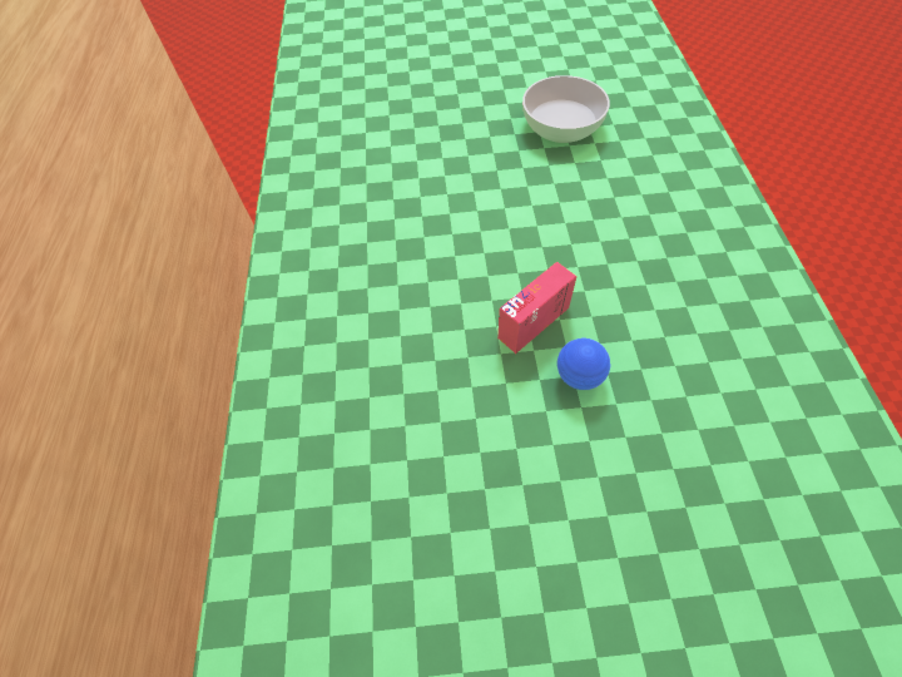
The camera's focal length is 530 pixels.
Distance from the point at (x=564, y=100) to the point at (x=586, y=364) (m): 0.355 m
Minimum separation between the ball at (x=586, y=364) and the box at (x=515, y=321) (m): 0.029 m
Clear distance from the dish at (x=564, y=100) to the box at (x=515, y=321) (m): 0.187 m
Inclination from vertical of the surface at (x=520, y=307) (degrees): 90 deg
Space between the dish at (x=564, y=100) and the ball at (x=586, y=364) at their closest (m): 0.246 m
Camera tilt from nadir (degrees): 32 deg
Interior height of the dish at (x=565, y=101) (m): 0.022 m
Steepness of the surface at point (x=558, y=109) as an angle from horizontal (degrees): 0 deg
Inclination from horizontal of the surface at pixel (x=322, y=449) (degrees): 0 deg
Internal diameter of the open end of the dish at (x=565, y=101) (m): 0.086 m
